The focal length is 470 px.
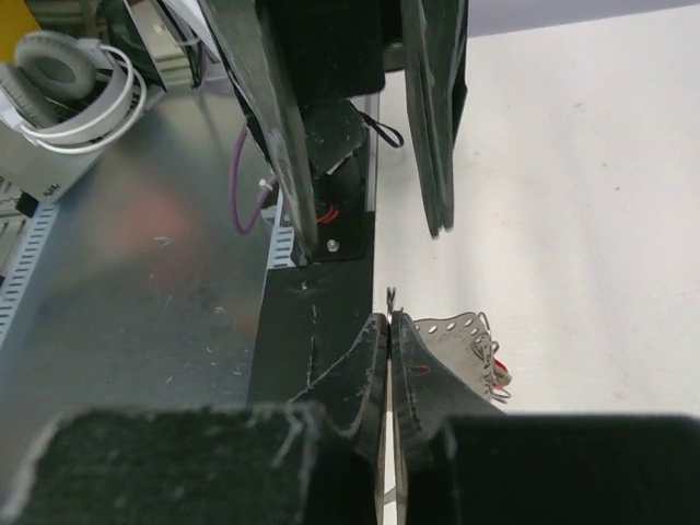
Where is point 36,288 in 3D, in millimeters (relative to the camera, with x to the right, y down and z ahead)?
(-399, 33, 640)

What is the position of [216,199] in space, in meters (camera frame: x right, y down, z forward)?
(-0.173, -0.082, 0.637)

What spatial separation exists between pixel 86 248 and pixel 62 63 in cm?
30.5

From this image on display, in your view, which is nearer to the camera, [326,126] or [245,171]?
[326,126]

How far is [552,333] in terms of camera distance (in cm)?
43.6

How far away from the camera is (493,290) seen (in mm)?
473

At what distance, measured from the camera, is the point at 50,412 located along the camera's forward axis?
1.781ft

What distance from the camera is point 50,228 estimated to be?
2.266 feet

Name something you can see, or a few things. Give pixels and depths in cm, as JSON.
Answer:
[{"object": "metal base plate", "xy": [149, 263], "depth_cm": 61.2}]

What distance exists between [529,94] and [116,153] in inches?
23.58

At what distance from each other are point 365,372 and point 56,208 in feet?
2.46

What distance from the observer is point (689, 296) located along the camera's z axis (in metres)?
0.42

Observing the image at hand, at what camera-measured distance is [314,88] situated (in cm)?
21.0

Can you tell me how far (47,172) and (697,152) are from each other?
2.776ft

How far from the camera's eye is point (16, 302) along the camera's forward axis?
2.090 ft

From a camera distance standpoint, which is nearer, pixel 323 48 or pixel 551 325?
pixel 323 48

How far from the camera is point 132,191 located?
684mm

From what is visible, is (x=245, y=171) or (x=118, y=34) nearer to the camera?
(x=245, y=171)
